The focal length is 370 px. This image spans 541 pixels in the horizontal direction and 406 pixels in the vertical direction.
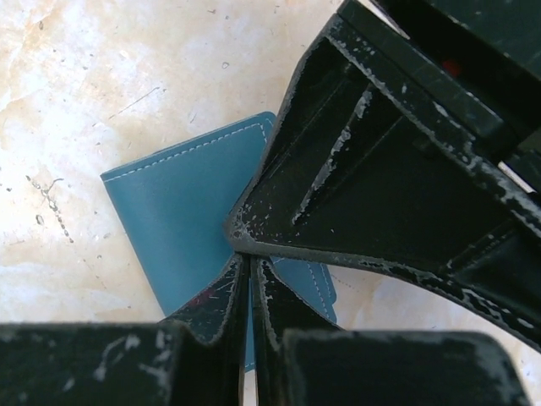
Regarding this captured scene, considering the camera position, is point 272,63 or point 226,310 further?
point 272,63

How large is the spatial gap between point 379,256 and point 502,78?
4.4 cm

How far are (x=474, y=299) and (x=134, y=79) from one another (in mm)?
145

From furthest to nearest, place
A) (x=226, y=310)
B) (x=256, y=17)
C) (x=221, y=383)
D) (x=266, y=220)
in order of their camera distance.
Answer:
(x=256, y=17) → (x=266, y=220) → (x=226, y=310) → (x=221, y=383)

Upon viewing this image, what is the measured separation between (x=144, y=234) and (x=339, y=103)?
0.093 meters

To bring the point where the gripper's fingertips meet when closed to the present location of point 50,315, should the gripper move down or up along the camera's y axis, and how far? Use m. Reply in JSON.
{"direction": "down", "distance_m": 0.028}

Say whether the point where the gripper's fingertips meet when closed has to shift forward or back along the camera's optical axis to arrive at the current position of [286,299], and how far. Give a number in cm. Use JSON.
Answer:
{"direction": "back", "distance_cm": 5.6}

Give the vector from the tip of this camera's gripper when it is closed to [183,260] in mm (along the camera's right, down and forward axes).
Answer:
(-28, 2, 4)

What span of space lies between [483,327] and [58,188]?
0.845 feet

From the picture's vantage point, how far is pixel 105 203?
155mm

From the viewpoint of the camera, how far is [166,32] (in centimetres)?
15.3

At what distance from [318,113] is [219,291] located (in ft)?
0.190

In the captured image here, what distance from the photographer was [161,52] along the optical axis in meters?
0.154

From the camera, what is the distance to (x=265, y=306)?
8.8 centimetres

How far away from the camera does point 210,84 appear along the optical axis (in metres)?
0.162

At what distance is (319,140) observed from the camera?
10.7cm

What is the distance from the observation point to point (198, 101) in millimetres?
161

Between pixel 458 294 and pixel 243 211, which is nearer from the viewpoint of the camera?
pixel 458 294

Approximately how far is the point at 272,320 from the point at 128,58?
12.7 centimetres

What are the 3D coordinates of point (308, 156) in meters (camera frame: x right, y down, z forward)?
(0.011, -0.014, 0.110)

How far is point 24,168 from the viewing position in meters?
0.144

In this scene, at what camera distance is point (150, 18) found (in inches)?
5.93

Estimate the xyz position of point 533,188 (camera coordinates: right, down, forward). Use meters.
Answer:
(0.045, -0.003, 0.064)

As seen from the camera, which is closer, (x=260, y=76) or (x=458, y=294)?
(x=458, y=294)

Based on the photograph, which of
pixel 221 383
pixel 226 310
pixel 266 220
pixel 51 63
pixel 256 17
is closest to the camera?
pixel 221 383

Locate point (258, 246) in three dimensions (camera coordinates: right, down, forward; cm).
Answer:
(-0.4, 1.4, 12.2)

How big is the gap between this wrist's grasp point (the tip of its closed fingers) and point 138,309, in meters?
0.062
